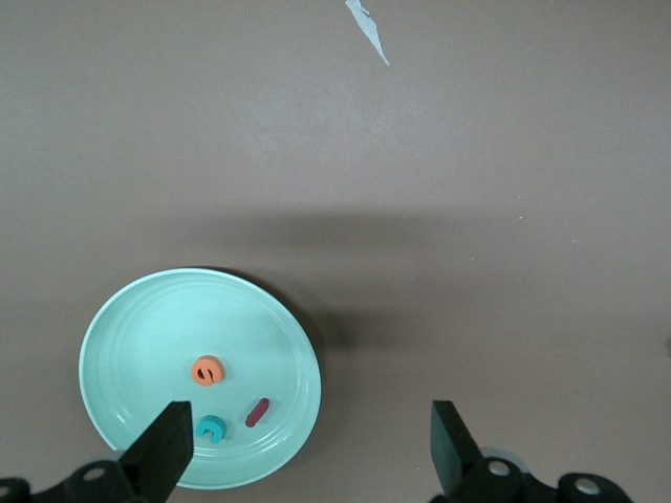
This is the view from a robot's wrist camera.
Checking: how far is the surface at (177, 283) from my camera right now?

32.7 cm

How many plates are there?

There is one plate.

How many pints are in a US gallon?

Eight pints

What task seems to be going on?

Possibly moving small pieces onto or off a dish

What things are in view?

Plate, small colored pieces, pale scrap, gripper fingers

